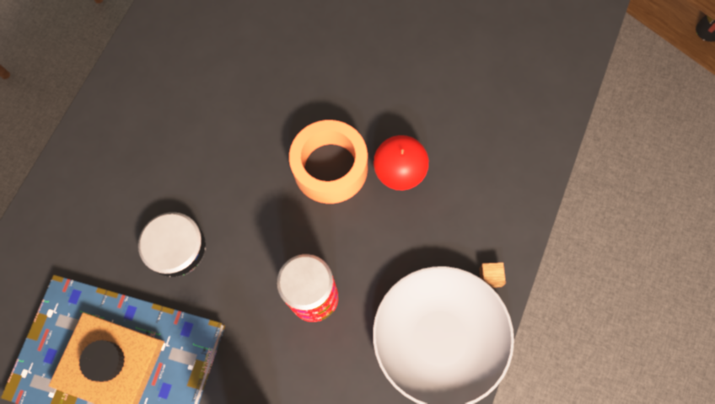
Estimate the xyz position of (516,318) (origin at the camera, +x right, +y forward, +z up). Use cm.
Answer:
(21.2, 84.3, -15.6)

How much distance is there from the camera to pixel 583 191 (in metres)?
1.83

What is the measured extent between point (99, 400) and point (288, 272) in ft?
0.95

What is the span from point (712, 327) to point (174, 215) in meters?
1.50

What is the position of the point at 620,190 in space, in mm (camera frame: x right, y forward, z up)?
(761, 1826, 33)

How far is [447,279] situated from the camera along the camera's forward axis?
837 mm

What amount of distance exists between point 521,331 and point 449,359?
95.5cm

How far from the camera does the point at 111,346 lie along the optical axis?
783mm

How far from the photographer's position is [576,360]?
1.68 metres

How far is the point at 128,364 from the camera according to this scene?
0.80m

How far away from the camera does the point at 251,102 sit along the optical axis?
3.123 feet

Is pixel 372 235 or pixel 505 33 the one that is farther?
pixel 505 33

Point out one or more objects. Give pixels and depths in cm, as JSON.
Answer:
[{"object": "cube", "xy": [492, 274], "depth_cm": 83.4}, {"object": "bowl", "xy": [443, 337], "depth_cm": 83.4}]

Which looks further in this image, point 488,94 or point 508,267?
point 488,94

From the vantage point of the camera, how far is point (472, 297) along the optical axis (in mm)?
837

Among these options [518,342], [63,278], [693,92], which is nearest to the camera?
[63,278]

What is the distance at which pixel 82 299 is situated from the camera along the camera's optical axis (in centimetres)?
84.6

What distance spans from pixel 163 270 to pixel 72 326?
0.14m
